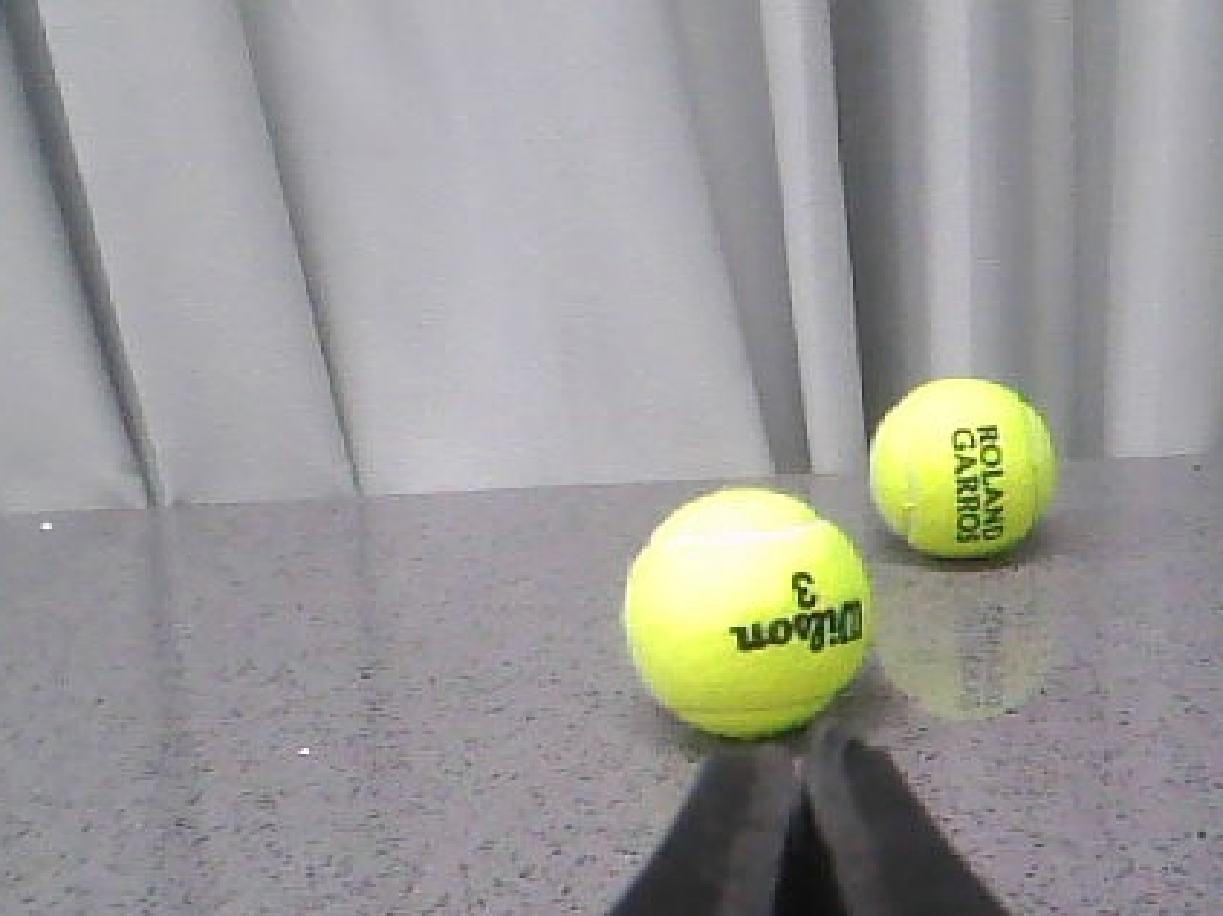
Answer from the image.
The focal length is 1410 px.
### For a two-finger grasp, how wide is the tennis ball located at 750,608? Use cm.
Looks like 6.6 centimetres.

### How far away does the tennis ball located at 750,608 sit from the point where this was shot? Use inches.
Close to 14.4 inches.

